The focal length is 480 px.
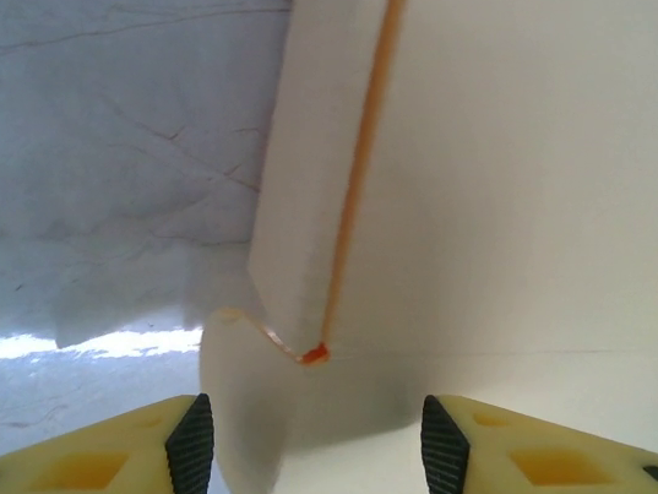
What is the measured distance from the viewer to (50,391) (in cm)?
11.1

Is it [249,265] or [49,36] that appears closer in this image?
[49,36]

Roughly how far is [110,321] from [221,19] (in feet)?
0.237

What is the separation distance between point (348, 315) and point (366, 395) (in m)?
0.017

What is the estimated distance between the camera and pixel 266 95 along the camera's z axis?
107 mm

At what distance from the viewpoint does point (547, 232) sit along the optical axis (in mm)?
95

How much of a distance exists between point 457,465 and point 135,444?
0.157 ft

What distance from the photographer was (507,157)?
3.31 inches

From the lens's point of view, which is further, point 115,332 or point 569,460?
point 115,332

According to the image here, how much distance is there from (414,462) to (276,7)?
0.102 m

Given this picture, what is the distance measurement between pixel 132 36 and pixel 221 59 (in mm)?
18

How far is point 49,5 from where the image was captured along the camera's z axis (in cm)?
8.7

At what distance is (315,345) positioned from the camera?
8.1cm

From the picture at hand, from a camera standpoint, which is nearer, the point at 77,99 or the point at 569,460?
the point at 569,460

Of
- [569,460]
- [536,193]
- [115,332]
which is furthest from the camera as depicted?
[115,332]

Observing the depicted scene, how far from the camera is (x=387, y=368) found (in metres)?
0.088

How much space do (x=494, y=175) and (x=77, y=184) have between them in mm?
83

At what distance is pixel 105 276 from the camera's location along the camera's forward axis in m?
0.107

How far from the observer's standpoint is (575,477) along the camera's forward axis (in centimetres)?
6.8

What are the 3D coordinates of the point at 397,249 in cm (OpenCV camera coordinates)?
(1.1, 0.0, 8.0)

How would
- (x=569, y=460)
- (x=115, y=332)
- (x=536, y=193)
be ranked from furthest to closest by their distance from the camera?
1. (x=115, y=332)
2. (x=536, y=193)
3. (x=569, y=460)

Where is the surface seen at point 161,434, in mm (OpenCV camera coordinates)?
(-25, 28, 72)

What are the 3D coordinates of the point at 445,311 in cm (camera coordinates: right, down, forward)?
(2.1, 1.2, 8.9)
